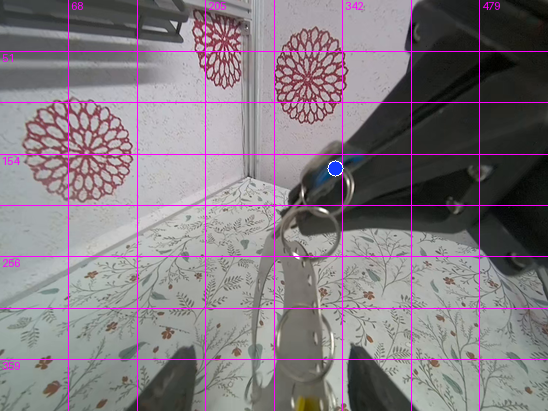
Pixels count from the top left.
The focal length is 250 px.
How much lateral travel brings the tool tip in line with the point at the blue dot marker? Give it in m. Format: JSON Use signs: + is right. {"right_m": 0.025}
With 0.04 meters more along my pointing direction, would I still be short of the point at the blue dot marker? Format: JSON {"value": false}
